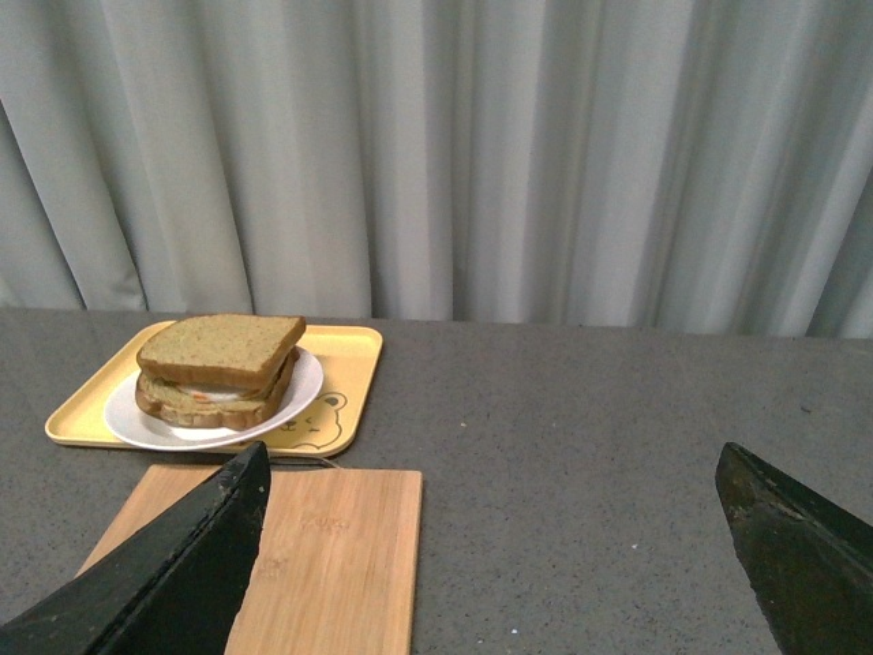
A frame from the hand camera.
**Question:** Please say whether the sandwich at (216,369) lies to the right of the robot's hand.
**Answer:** no

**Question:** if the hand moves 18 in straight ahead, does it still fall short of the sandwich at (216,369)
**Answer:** no

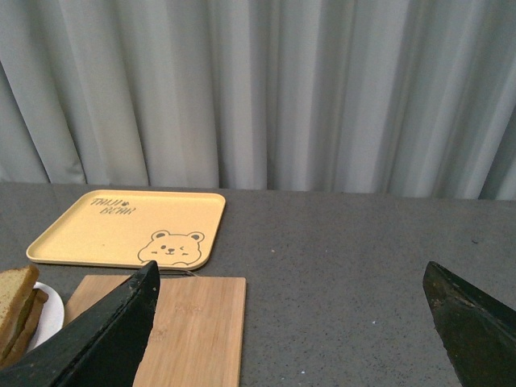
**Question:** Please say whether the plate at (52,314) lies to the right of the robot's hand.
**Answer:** no

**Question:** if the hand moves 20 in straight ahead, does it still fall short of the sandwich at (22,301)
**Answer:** no

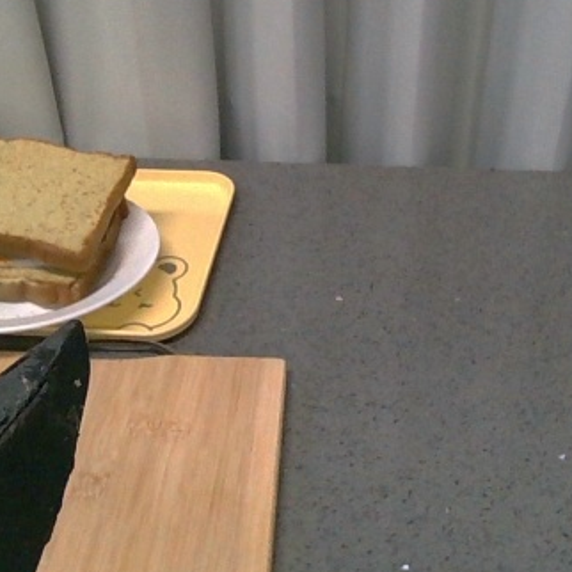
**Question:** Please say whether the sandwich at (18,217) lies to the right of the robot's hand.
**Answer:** no

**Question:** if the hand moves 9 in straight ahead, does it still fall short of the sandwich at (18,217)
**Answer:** yes

